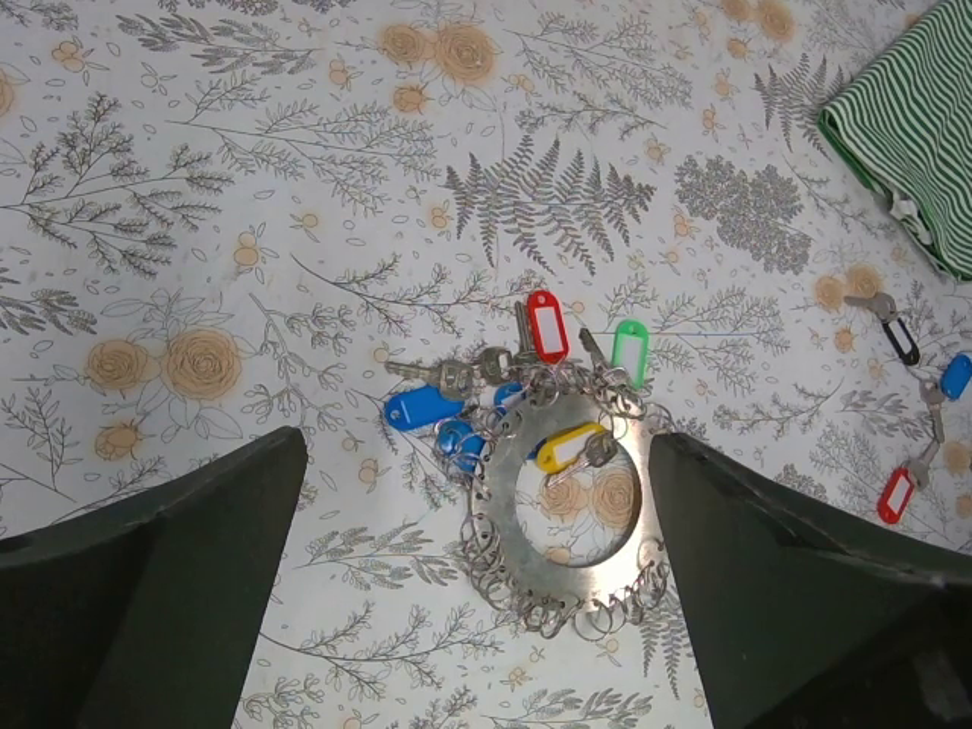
[request] With the gripper fingers opening to 0.9 cm, is the blue-tagged key at x=416, y=409 narrow enough to fit between them? Return a boolean.
[reply] false
[request] In the camera view, which way is the yellow-tagged key at x=565, y=447 from the blue-tagged key at x=416, y=409: left or right?
[reply] right
